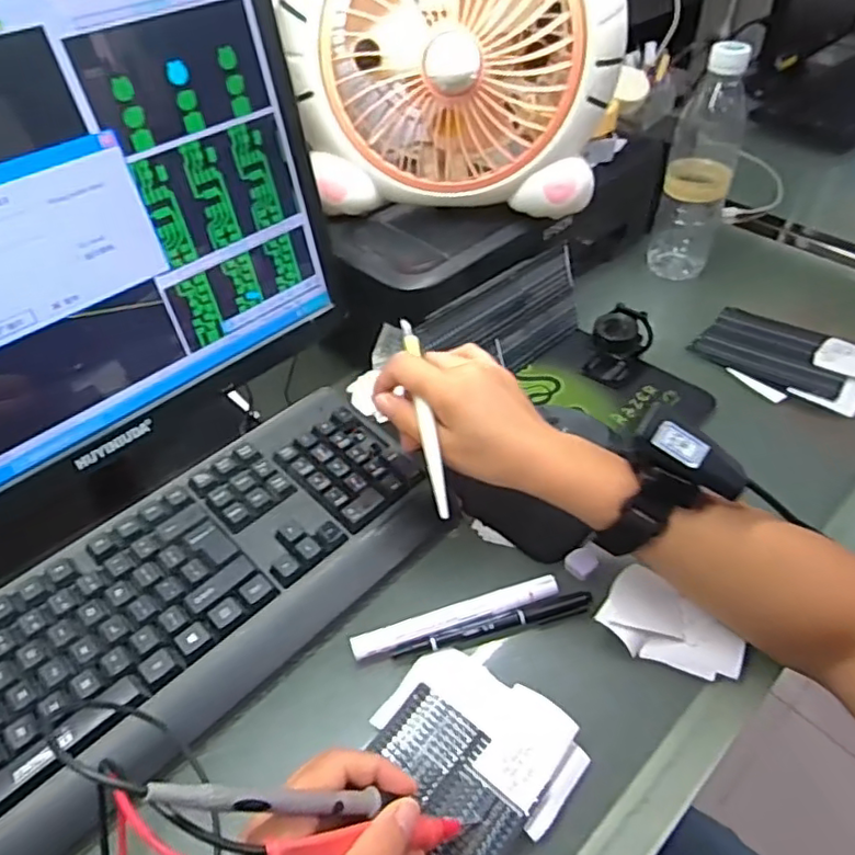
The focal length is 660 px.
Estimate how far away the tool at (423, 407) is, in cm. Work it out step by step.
Opposite edges: (406, 320), (444, 520)
True size across the view: about 13.3 cm
Apparent size = sqrt((444 - 406)^2 + (520 - 320)^2) = 204 px
Distance from the camera = focal length * true size / apparent size = 660 * 13.3 / 204 = 43.0 cm
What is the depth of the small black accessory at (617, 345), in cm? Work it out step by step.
Opposite edges: (632, 308), (603, 384)
True size across the view: about 7.6 cm
Apparent size = sqrt((632 - 603)^2 + (384 - 308)^2) = 81 px
Distance from the camera = focal length * true size / apparent size = 660 * 7.6 / 81 = 61.9 cm
